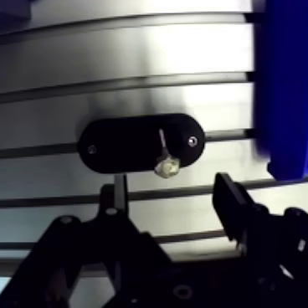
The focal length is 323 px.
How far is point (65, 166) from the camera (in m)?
0.279
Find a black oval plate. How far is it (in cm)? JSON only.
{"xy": [122, 146], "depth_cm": 25.7}
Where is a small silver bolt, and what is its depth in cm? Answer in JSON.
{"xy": [164, 156], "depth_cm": 22.0}
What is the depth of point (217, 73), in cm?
25.4
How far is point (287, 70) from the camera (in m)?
0.207
